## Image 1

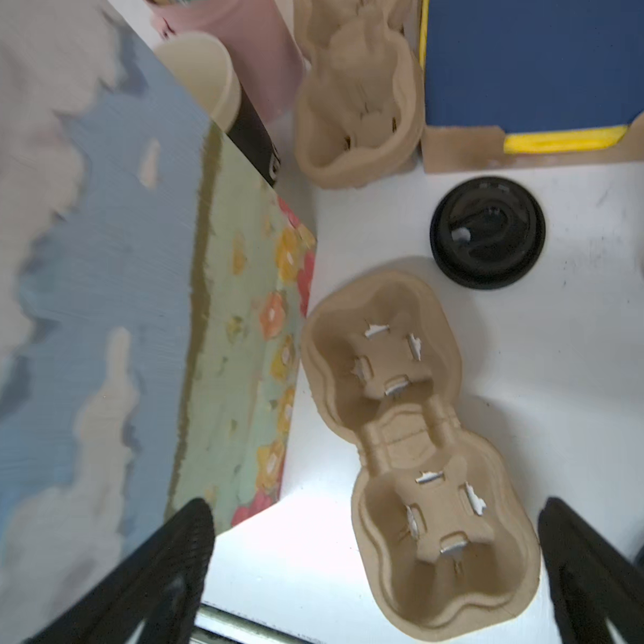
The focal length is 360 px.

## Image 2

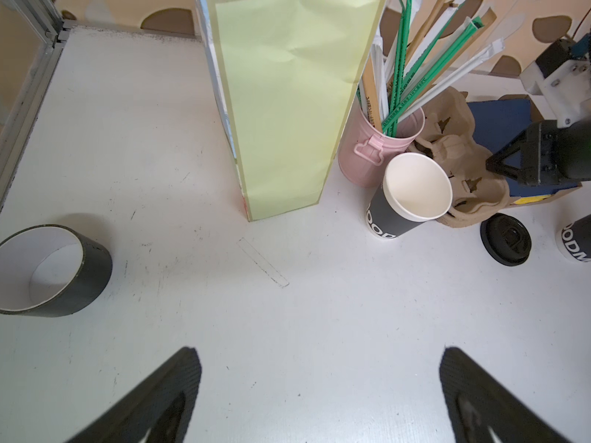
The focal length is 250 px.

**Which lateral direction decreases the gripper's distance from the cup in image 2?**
Right

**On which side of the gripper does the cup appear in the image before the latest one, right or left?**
Left

